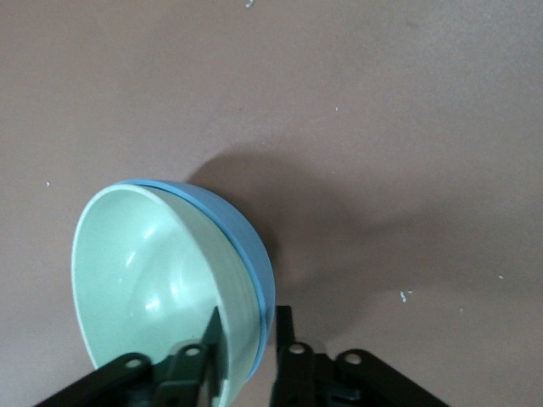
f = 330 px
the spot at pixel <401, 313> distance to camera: 18 cm.
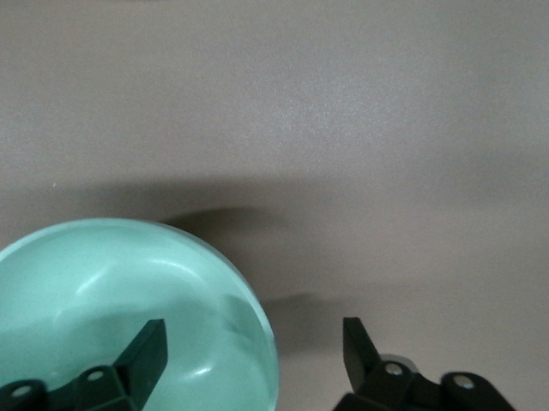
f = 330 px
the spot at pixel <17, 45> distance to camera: 16 cm.
